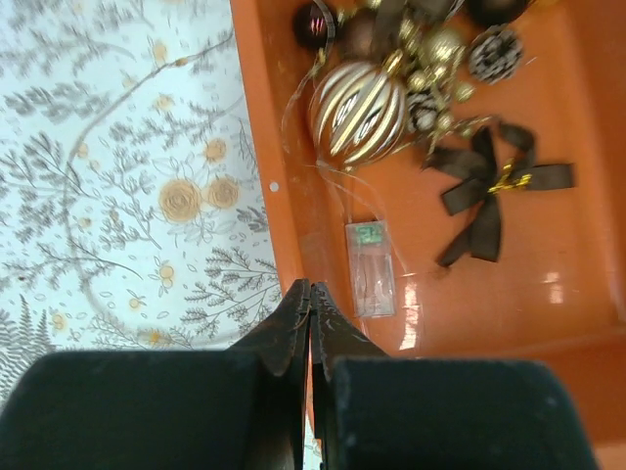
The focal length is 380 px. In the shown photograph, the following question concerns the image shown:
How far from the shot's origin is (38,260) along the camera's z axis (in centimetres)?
35.7

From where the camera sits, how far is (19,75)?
0.36m

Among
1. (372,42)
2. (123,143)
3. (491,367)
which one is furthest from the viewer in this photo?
(123,143)

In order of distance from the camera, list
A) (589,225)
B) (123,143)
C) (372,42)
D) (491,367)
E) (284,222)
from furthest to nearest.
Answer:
(123,143) → (589,225) → (372,42) → (284,222) → (491,367)

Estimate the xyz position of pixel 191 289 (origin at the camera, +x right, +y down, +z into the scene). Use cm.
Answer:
(-11.1, 4.6, 34.2)

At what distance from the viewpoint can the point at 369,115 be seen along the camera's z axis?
25.1 centimetres

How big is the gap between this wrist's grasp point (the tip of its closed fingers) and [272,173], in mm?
99

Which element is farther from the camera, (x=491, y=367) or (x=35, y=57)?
(x=35, y=57)

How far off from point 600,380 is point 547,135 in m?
0.33

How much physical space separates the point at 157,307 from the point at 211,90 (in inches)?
7.96

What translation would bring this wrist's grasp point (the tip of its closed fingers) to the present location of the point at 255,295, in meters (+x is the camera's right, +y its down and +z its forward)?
(-0.050, 0.030, 0.187)

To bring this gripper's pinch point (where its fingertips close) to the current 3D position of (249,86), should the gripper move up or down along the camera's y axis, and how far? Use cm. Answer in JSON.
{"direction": "up", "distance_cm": 11.0}

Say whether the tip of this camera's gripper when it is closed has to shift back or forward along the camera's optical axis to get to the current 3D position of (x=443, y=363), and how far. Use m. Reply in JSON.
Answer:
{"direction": "back", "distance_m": 0.116}

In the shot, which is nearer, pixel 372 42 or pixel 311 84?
pixel 372 42

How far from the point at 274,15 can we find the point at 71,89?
0.727 ft

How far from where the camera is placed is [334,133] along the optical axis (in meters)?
0.26

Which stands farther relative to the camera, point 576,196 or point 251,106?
point 576,196

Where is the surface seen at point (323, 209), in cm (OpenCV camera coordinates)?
(0.7, -2.3, 29.7)

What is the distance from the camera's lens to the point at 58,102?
356mm

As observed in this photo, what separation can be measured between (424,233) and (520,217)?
7.9 cm

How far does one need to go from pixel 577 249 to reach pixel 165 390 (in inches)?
13.82

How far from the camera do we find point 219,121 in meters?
0.34

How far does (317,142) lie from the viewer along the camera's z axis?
272 millimetres

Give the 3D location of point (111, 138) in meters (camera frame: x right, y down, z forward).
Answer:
(-0.188, -0.093, 0.351)

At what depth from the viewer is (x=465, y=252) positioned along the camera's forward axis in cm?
30.2

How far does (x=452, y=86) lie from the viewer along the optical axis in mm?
279

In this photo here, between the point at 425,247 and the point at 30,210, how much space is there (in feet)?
1.20
